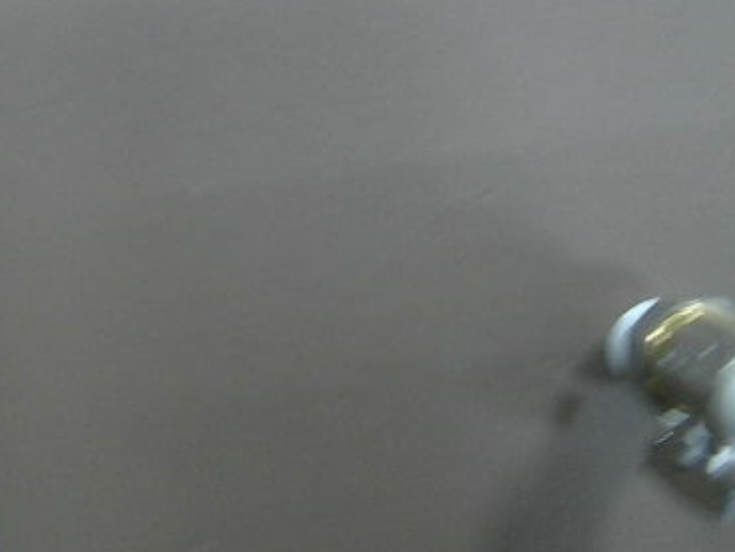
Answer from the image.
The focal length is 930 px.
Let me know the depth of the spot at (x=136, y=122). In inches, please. roughly 12.2 in
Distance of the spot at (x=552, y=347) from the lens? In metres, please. roughly 0.345 m
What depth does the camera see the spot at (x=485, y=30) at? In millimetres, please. roughly 329 mm
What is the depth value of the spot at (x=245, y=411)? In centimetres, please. roughly 32.6 cm
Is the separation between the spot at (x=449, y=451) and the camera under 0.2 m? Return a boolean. false
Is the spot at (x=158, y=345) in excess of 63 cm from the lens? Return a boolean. false
